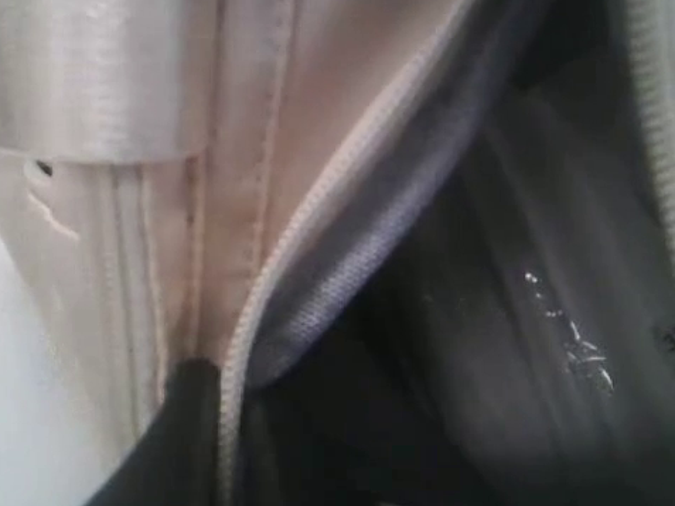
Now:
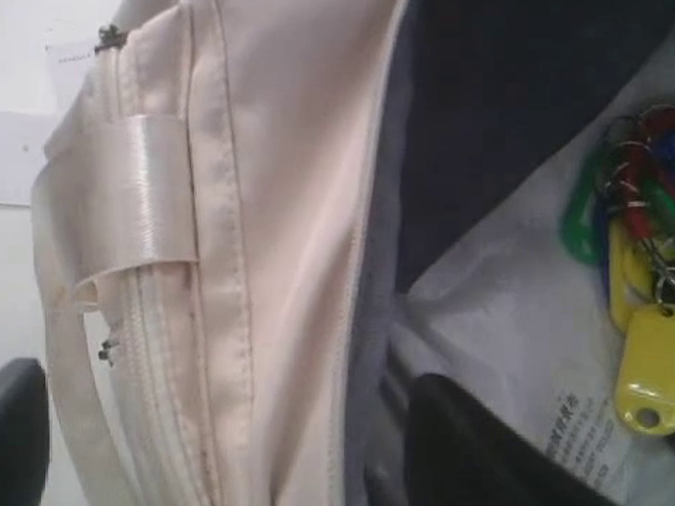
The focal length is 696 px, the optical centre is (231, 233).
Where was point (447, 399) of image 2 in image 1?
on the gripper
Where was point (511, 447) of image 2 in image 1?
on the gripper
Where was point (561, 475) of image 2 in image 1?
on the gripper
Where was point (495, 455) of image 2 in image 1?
on the gripper
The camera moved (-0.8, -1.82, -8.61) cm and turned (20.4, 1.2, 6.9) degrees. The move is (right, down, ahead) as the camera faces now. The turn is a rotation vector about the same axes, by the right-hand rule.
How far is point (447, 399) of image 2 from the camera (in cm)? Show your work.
Match in image 1: it moves with the camera, so can't triangulate
Depth ≈ 10.6 cm
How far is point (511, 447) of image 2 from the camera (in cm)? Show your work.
Match in image 1: it moves with the camera, so can't triangulate
Depth ≈ 9.3 cm
